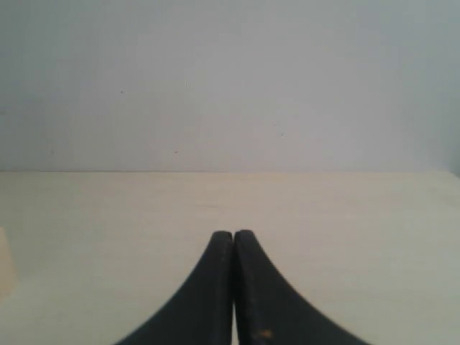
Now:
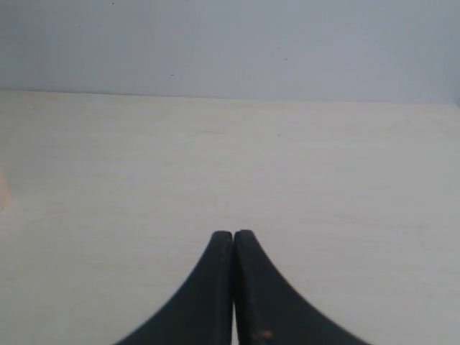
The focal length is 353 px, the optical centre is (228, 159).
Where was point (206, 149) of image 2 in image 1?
[209, 224]
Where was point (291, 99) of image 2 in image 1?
[289, 171]
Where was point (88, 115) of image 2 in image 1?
[94, 193]
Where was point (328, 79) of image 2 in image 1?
[323, 151]
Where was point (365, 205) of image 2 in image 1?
[368, 279]
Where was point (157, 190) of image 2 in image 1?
[161, 268]
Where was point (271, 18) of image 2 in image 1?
[266, 99]
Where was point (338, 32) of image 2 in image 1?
[329, 110]
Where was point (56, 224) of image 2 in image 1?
[60, 309]
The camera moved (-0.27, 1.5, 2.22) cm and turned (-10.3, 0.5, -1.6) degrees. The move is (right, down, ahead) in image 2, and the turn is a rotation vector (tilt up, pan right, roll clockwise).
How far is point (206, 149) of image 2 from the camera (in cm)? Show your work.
In image 1: (209, 224)
Lens distortion: small
With the camera's turn undone = (209, 224) rotated by (10.3, -0.5, 1.6) degrees = (205, 159)
Disparity in y = 159 - 149 = 10 px
Pixels from centre = 159 - 159 = 0 px
Depth = (focal length * move down - pixels from centre * move ahead) / disparity = (353 * 1.5 - 0 * 2.22) / 10 = (529.5 - 0) / 10 = 529.5 / 10 = 53.0 cm
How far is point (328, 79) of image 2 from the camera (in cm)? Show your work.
In image 1: (323, 151)
Lens distortion: small
With the camera's turn undone = (323, 151) rotated by (10.3, -0.5, 1.6) degrees = (323, 89)
Disparity in y = 89 - 79 = 10 px
Pixels from centre = 89 - 159 = -70 px
Depth = (focal length * move down - pixels from centre * move ahead) / disparity = (353 * 1.5 - (-70) * 2.22) / 10 = (529.5 - (-155.4)) / 10 = 684.9 / 10 = 68.5 cm
